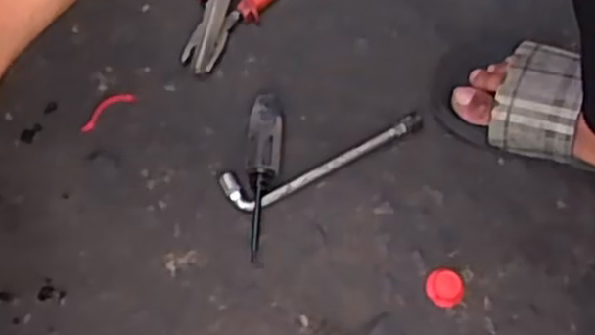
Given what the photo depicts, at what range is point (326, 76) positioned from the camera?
738 mm

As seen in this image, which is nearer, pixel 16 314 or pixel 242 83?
pixel 16 314

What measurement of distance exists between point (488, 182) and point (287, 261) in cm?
20.2

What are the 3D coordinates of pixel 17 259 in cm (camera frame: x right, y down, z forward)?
(-24.2, 7.9, 65.6)

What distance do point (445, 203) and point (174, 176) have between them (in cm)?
25.0

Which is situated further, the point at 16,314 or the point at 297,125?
the point at 297,125

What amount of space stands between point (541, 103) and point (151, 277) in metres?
0.375

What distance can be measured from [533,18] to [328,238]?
0.312m

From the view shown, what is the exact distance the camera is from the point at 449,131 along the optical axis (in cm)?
70.8

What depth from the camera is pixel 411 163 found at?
0.704 m

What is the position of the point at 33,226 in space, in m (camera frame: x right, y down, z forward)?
(-0.230, 0.052, 0.664)

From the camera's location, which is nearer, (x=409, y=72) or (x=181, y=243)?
(x=181, y=243)

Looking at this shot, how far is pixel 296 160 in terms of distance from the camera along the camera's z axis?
0.698 metres

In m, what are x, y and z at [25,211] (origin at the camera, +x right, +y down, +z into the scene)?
(-0.238, 0.038, 0.666)

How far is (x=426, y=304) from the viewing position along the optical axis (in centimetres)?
65.4

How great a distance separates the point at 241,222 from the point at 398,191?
14.8 centimetres

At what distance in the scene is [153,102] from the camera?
0.711 meters

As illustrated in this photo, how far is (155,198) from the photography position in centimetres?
68.4

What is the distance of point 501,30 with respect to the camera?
2.466 ft

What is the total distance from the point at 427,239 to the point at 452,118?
0.117m

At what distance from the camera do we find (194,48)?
0.729 metres
